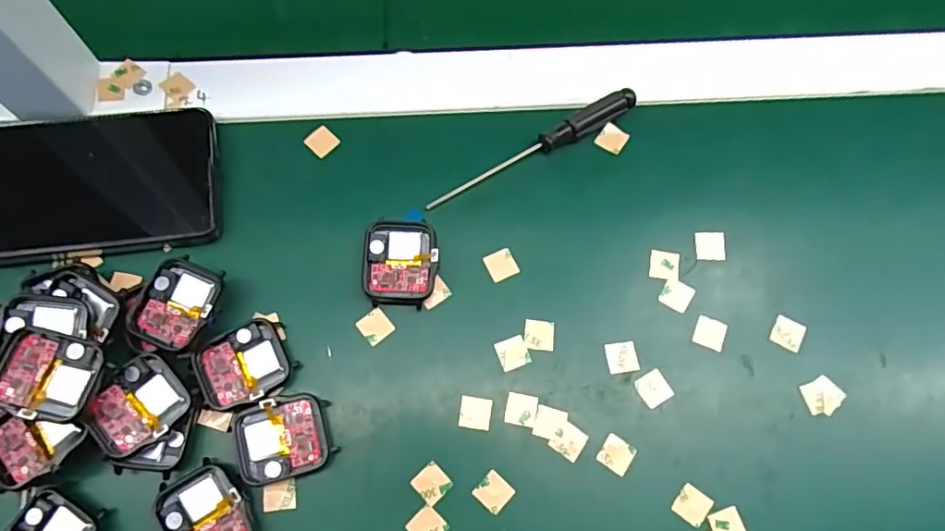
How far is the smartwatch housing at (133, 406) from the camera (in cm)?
25.0
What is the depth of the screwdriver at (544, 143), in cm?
29.5
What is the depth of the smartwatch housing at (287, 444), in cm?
25.6
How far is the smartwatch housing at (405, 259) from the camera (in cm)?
27.9
